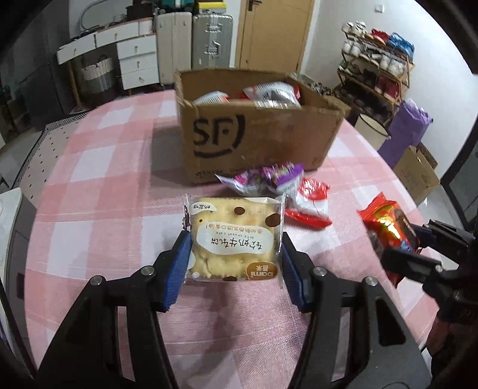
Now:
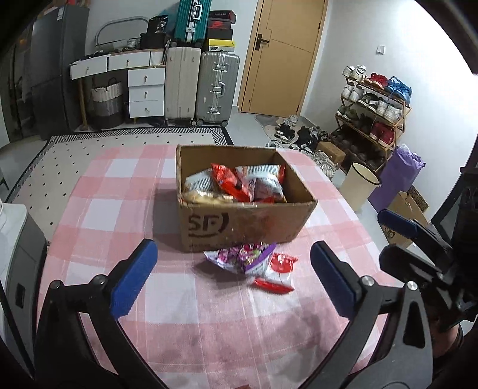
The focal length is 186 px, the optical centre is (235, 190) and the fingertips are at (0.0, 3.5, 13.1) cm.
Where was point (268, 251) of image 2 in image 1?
[296, 170]
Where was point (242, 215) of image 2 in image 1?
[262, 121]
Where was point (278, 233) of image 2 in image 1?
[304, 154]
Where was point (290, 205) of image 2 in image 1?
[317, 111]
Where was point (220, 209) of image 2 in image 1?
[234, 107]
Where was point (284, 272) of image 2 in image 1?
[318, 200]
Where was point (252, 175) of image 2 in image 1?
[265, 89]
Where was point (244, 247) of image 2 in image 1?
[266, 167]
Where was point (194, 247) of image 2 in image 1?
[202, 175]
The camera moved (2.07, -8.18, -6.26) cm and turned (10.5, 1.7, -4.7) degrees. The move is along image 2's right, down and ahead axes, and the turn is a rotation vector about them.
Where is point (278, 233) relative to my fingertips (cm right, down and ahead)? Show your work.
Match in image 1: (304, 154)
Lens distortion: too large to triangulate
Depth by eye: about 35.0 cm
Right of the camera: about 8.5 cm
Down from the camera: about 8.4 cm
Offset = (right, down, depth) - fingertips = (8.5, 8.4, 35.0) - (0.0, 3.5, 13.1) = (8.5, 4.9, 21.9) cm
Between the fingers? no
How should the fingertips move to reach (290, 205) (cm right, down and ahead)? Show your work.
Match in image 1: (317, 111)
Lens distortion: too large to triangulate
Depth by eye: about 30.0 cm
Right of the camera: about 9.3 cm
Down from the camera: about 2.5 cm
Offset = (right, down, depth) - fingertips = (9.3, 2.5, 30.0) - (0.0, 3.5, 13.1) = (9.3, -1.0, 16.9) cm
Between the fingers? no
